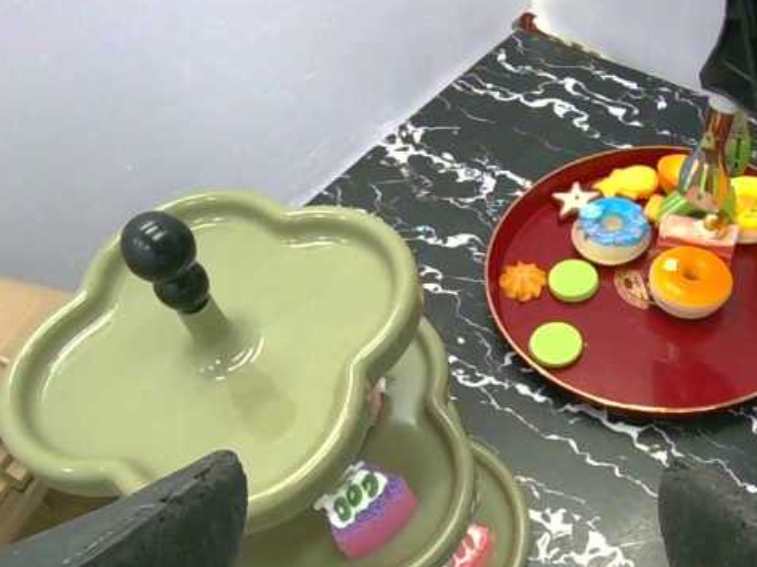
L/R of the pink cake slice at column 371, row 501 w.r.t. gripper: left
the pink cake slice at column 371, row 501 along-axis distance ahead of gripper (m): 0.106
